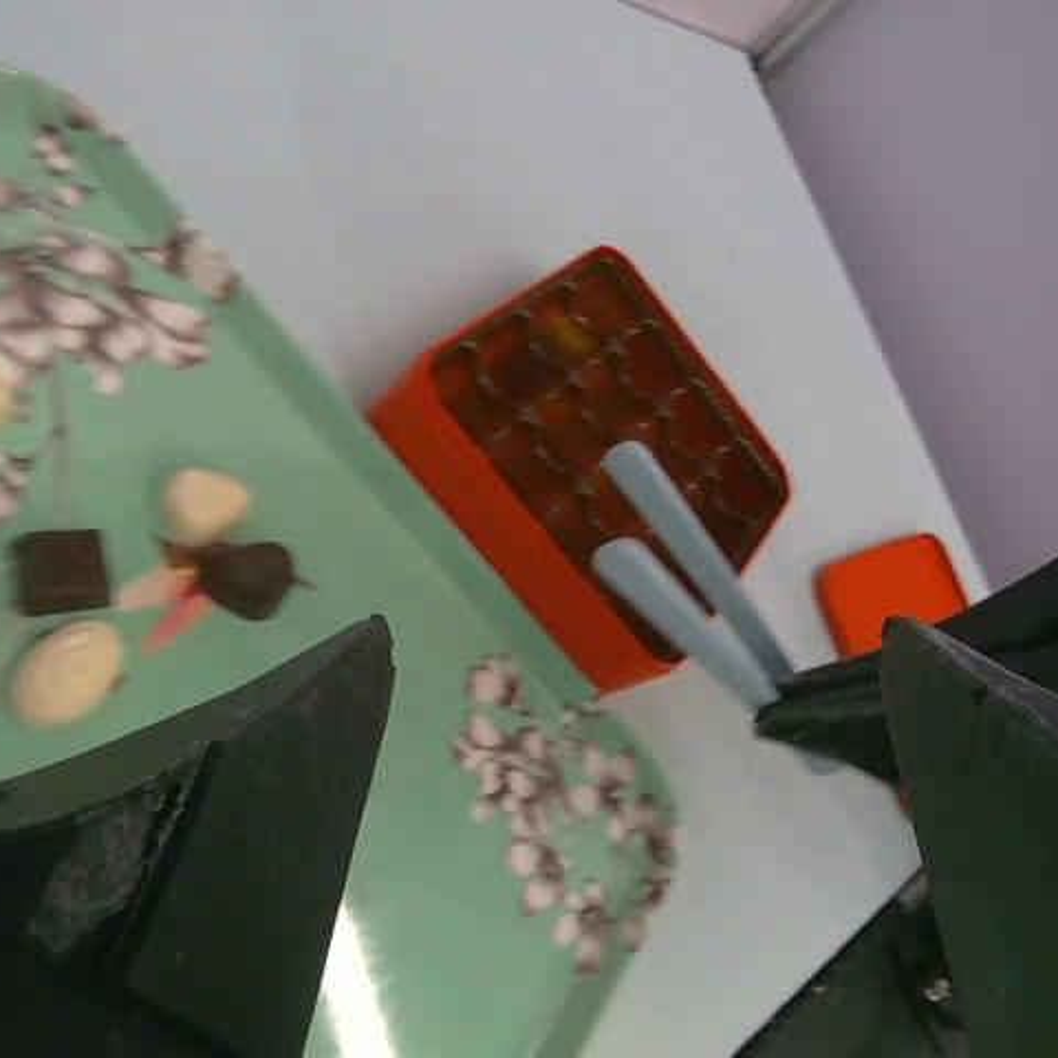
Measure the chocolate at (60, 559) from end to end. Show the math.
True span ≈ 2.7 cm
Endpoints: (57, 531), (66, 610)
Span in pixels = √((66 - 57)² + (610 - 531)²) = 80 px
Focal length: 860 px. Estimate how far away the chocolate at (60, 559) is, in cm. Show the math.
Depth = focal length × true span / span in pixels = 860 × 2.7 / 80 = 29.0 cm
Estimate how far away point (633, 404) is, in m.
0.47
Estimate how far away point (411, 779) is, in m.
0.35
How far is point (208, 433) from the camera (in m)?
0.35
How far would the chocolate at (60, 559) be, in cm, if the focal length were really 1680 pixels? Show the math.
Depth = focal length × true span / span in pixels = 1680 × 2.7 / 80 = 56.7 cm
